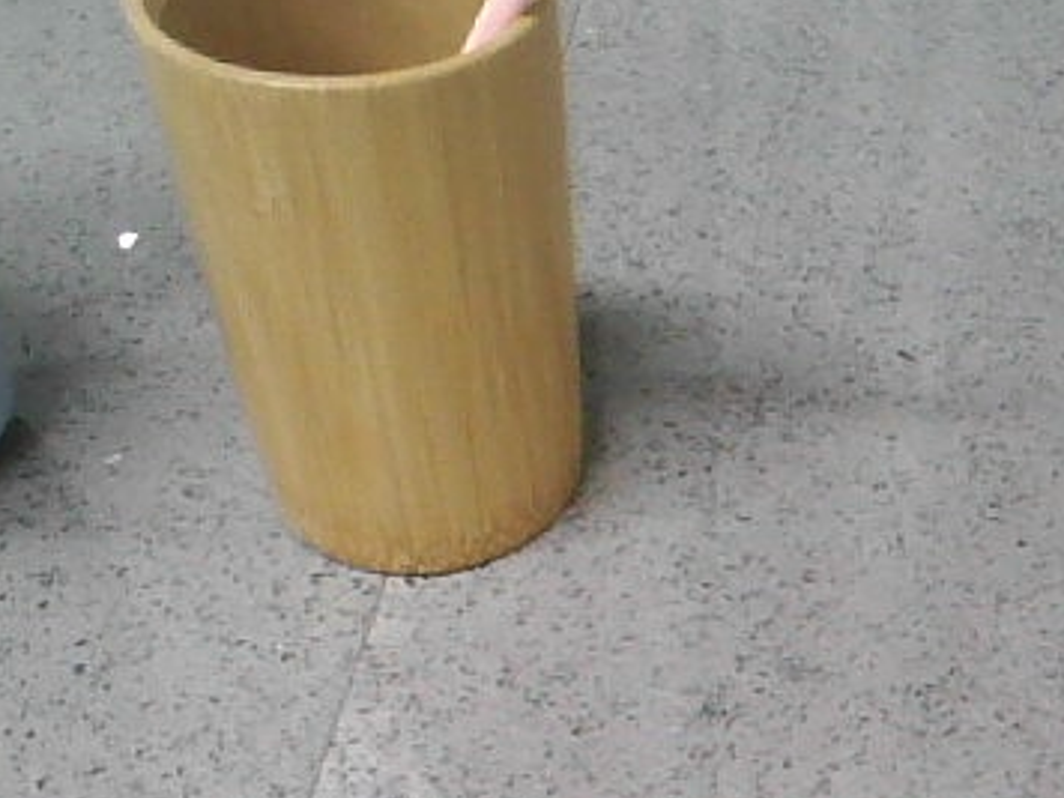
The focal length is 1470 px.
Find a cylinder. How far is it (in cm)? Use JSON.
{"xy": [375, 267], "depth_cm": 29.1}
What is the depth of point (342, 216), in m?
0.281
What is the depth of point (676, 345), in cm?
41.6
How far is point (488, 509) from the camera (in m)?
0.349
